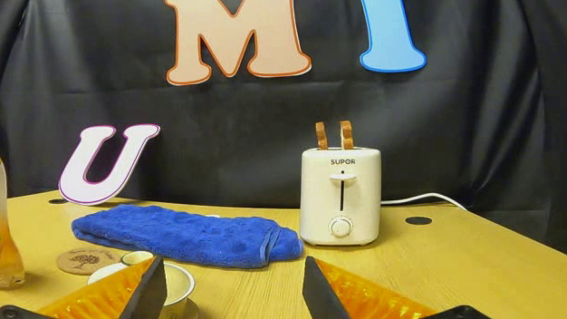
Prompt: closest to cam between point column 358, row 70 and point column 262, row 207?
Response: Point column 358, row 70

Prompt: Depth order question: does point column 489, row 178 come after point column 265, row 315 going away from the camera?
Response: Yes

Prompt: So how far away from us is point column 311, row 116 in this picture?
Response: 0.70 m

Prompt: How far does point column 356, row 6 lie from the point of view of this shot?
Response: 0.63 m

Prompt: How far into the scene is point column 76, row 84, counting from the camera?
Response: 0.78 m

